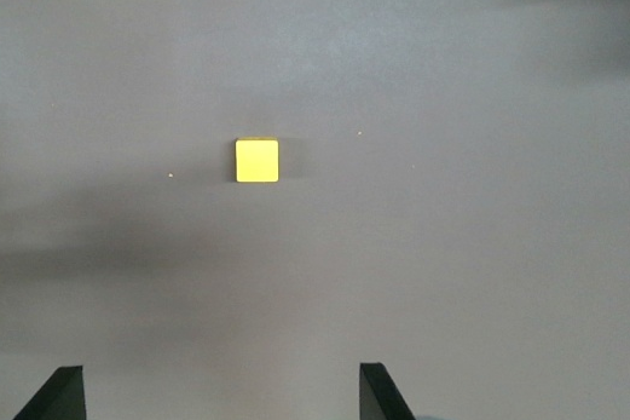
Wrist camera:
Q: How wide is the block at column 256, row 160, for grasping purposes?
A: 55 mm.
